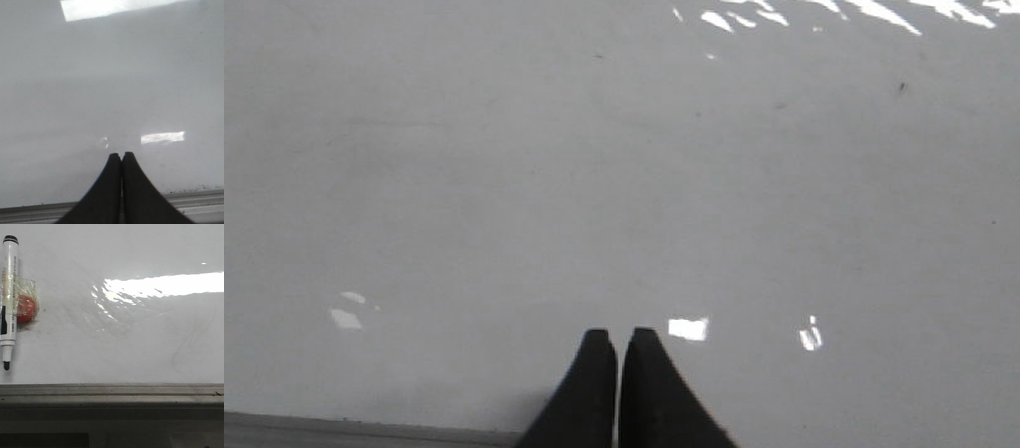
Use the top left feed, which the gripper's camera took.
the ledge located at (222, 198) camera distance	15.1 centimeters
pixel (166, 33) camera depth	15.1 centimeters
the whiteboard located at (120, 79) distance to camera	15.1 centimeters
true distance the ledge located at (222, 198) to pixel (16, 138)	14.2 centimeters
camera range to pixel (81, 131)	15.2 centimeters
